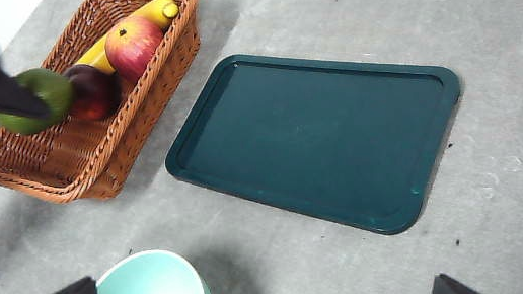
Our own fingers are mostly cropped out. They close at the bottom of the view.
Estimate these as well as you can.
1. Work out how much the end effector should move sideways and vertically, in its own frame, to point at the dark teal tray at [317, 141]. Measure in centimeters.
Right by 5.0 cm / down by 4.9 cm
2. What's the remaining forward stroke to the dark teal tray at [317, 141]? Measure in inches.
Approximately 12.1 in
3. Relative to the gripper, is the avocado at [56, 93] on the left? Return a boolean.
True
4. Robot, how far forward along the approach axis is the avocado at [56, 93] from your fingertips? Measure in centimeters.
Approximately 37.5 cm
